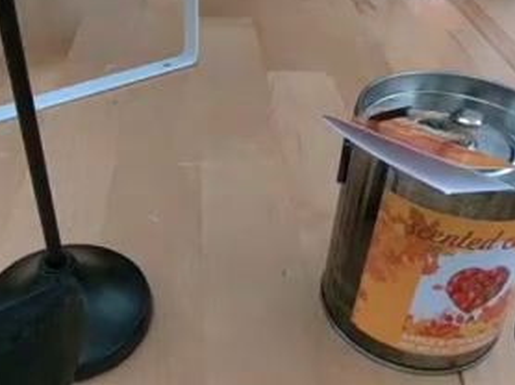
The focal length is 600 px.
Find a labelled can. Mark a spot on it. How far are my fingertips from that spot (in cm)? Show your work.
Where the fingertips would meet: at (298, 313), depth: about 11.0 cm
Labelled can: at (432, 248), depth: about 19.3 cm
Ahead = object depth - fingertip depth = 19.3 - 11.0 = 8.3 cm
Right of the fingertips: about 5.1 cm
Down from the fingertips: about -0.6 cm
Distance = sqrt(ahead^2 + right^2 + down^2) = sqrt(8.3^2 + 5.1^2 + (-0.6)^2) = 9.8 cm
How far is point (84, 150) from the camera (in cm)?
33.9
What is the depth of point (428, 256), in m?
0.195
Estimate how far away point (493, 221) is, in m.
0.182
